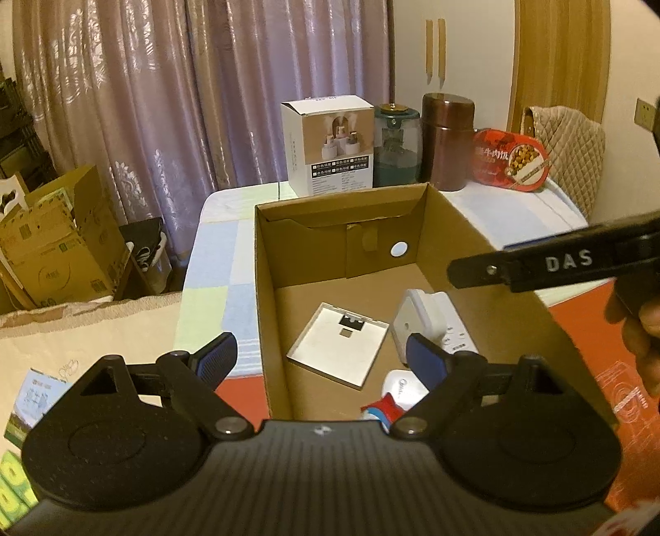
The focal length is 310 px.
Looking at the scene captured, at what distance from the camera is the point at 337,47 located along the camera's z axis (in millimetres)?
1099

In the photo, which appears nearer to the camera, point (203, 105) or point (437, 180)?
point (437, 180)

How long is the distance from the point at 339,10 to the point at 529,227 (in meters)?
1.17

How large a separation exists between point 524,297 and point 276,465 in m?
0.25

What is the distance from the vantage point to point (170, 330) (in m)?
0.69

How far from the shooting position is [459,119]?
510mm

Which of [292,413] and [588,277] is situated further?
[292,413]

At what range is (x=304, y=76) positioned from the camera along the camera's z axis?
1182 millimetres

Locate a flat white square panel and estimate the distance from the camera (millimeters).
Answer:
(338, 346), 330 millimeters

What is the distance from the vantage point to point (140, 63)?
96.9 cm

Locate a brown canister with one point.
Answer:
[448,139]

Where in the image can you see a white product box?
[330,148]

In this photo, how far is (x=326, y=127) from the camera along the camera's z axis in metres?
0.46

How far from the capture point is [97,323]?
2.332 ft

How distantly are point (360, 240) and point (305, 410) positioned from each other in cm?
20.9

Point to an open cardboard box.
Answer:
(338,197)

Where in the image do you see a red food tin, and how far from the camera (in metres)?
[512,158], 0.568 metres

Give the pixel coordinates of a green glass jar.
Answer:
(396, 144)

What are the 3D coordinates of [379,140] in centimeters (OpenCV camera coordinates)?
(10.3, -22.0, 52.2)

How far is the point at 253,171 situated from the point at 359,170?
3.288ft

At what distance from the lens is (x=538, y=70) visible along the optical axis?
535 mm

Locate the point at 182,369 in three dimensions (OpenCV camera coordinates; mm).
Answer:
(-43, 33, 83)

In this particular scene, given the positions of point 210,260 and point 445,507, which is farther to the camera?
point 210,260
